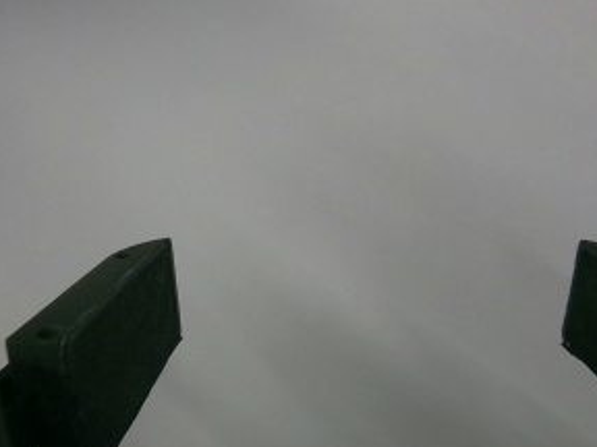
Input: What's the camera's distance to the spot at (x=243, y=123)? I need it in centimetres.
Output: 18.3
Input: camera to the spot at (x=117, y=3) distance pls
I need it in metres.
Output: 0.222
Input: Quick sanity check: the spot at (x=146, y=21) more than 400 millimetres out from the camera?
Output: no
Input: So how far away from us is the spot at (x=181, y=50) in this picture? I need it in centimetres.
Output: 20.4
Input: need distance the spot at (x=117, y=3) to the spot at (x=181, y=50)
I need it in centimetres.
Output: 4.8
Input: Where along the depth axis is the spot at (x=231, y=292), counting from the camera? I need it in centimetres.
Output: 14.7
